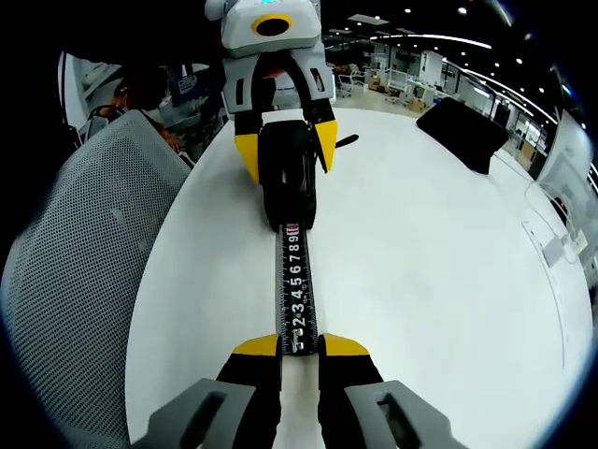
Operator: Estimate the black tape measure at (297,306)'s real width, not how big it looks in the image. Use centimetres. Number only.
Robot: 2.2
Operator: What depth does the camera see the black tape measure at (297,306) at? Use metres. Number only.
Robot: 0.128
